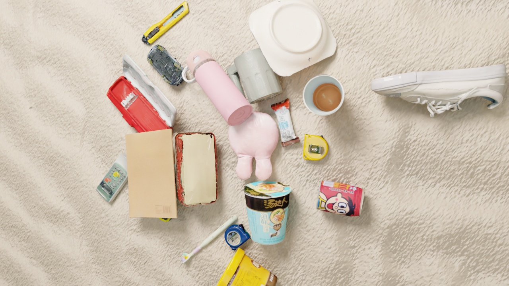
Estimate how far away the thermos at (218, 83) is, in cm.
82.6
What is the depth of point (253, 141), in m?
0.809
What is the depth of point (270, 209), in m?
0.763
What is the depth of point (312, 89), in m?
0.711
